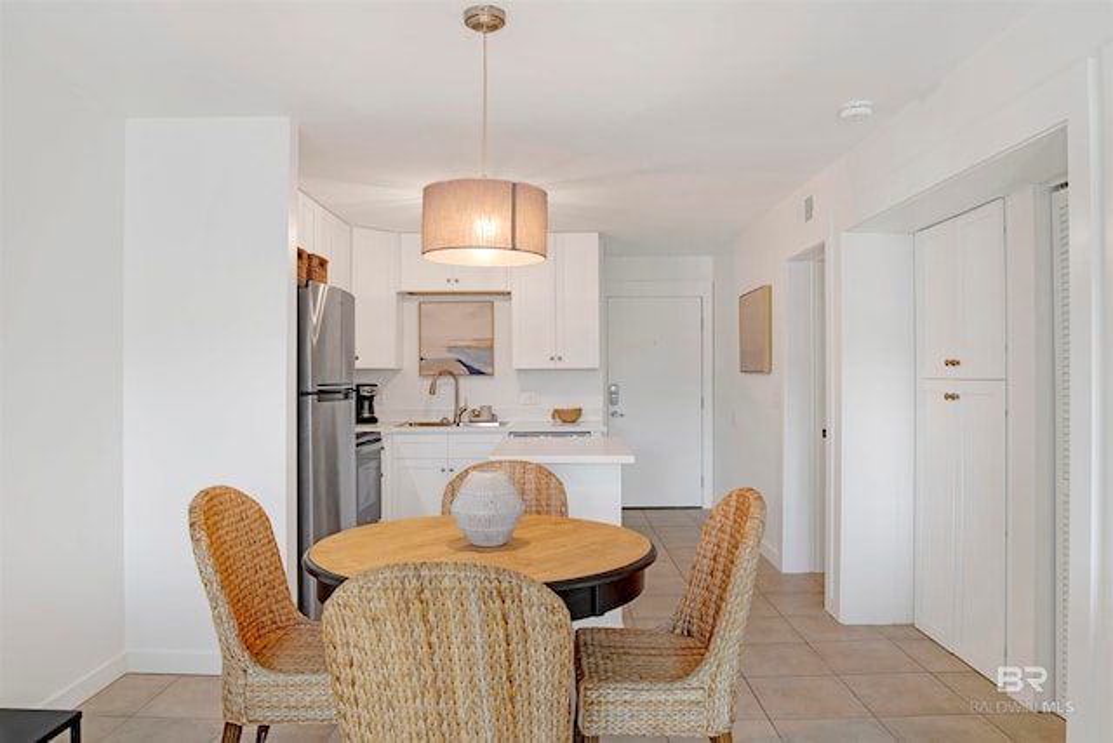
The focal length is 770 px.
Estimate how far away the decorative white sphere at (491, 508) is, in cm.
208.2
